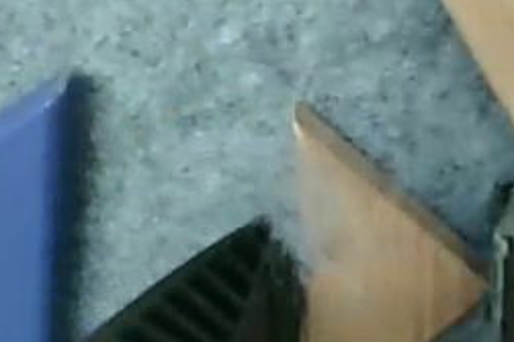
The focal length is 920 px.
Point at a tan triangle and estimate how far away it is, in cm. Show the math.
Pixel: (371, 304)
Edge pixels: (305, 263), (475, 258)
Apparent span = sqrt((475 - 305)^2 + (263 - 258)^2) = 170 px
Real span: about 2.2 cm
Distance = focal length * real span / apparent span = 920 * 2.2 / 170 = 11.9 cm
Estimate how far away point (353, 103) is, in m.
0.109
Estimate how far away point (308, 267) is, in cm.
11.8
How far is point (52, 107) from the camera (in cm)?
10.3
